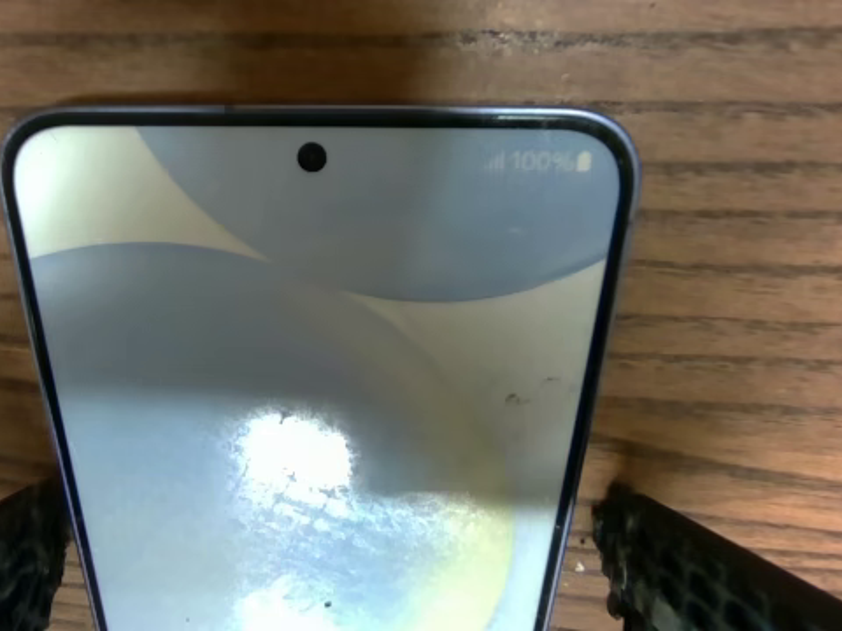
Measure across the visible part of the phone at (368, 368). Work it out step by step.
True size ≈ 8.1 cm
Opposite edges: (39, 368), (599, 368)
Size in the image = 599 − 39 = 560 px
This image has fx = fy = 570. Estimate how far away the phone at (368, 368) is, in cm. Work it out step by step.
Depth = focal length × true size / size in the image = 570 × 8.1 / 560 = 8.2 cm
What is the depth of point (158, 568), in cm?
9.6
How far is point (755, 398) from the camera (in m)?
0.086
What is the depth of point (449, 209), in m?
0.072
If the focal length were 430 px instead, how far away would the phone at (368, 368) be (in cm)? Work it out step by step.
Depth = focal length × true size / size in the image = 430 × 8.1 / 560 = 6.2 cm
